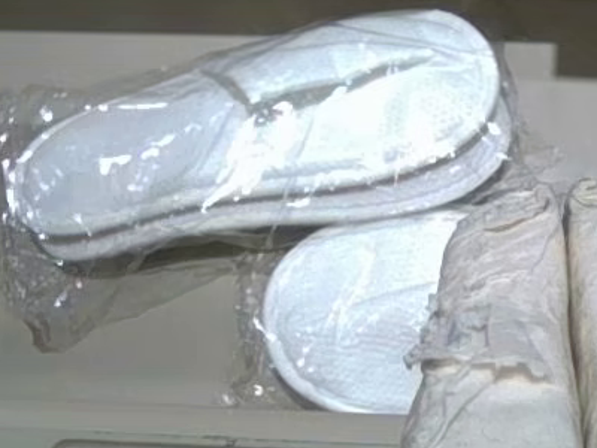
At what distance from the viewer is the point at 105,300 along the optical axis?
0.531m

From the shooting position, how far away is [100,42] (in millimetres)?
588

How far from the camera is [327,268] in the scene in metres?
0.481

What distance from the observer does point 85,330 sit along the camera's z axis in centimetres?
53.4

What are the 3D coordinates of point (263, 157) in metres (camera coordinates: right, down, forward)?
(-0.016, -0.033, 0.499)

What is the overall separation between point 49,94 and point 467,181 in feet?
0.826

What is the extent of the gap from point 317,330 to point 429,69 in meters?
0.147

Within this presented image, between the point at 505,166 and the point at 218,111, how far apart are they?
152mm

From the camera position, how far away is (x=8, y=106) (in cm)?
58.5

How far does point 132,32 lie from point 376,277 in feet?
0.736

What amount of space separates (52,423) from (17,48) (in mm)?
318

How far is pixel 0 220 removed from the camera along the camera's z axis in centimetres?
55.6

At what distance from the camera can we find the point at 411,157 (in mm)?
482

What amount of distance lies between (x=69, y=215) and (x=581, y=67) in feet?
0.945

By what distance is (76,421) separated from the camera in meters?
0.341

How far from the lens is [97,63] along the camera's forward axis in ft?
1.918

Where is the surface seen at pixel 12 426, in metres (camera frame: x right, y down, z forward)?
(-0.095, 0.070, 0.340)

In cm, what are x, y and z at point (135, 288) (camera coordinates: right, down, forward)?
(-8.4, 3.6, 53.0)
